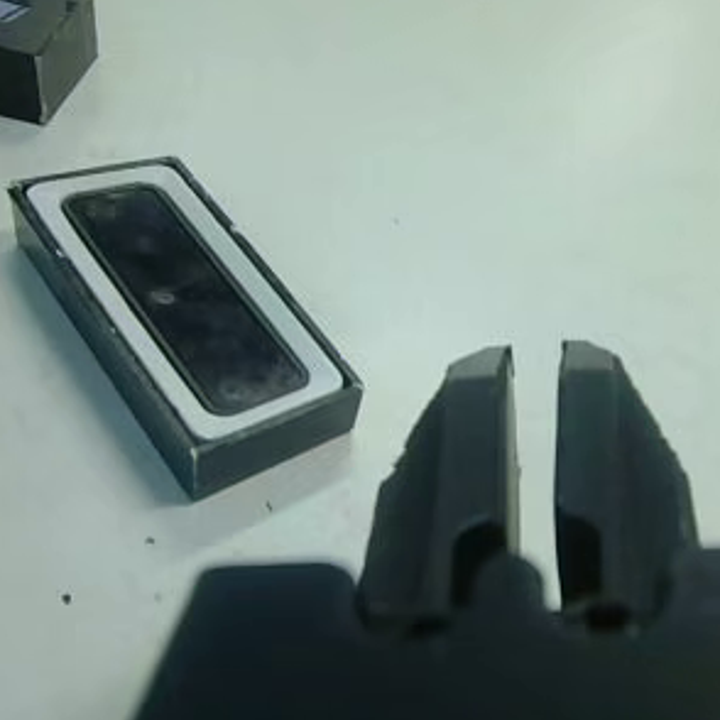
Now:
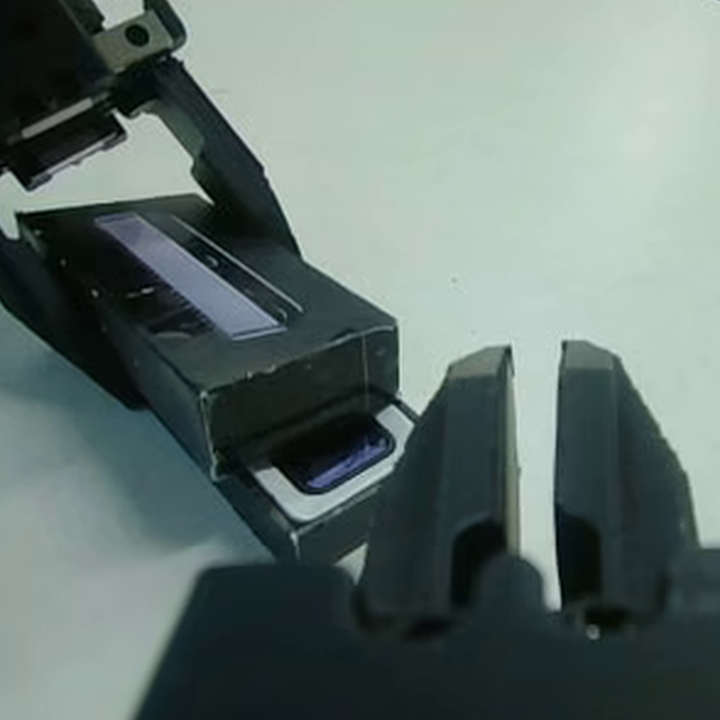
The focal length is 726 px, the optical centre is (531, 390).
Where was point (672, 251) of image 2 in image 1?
[621, 236]
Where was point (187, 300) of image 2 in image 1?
moved
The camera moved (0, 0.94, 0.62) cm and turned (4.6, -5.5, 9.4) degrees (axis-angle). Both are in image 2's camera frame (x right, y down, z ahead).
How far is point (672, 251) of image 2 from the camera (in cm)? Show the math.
In image 1: (621, 236)
Lens distortion: small
Without the rotation = (621, 236) rotated by (-4.6, 5.5, -9.4) degrees = (669, 276)
Disparity in y = 276 - 251 = 25 px
Pixels from centre = 276 - 390 = -114 px
Depth = (focal length × move down - pixels from centre × move ahead) / disparity = (726 × 0.94 - (-114) × 0.62) / 25 = (682.44 - (-70.68)) / 25 = 753.12 / 25 = 30.1 cm
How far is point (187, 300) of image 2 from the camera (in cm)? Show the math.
In image 1: it moved, so can't triangulate
Depth by eye ≈ 19.1 cm
